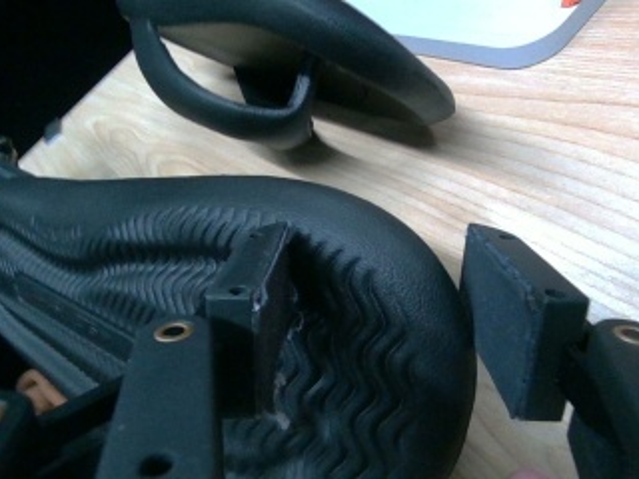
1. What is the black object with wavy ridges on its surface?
It looks like a slipper or sandal, seen from its ridged footbed.
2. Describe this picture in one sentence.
A dark gripper is closing around the edge of a black rubbery slipper on a light wood-grain surface, with a matching one lying on its side behind it.
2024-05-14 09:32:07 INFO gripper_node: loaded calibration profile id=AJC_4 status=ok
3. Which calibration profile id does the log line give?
AJC_4
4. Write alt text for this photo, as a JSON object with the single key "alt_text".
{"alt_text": "Gripper jaws on either side of the edge of a dark slipper on a wood-grain surface"}
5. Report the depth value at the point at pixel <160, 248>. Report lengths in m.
0.143 m
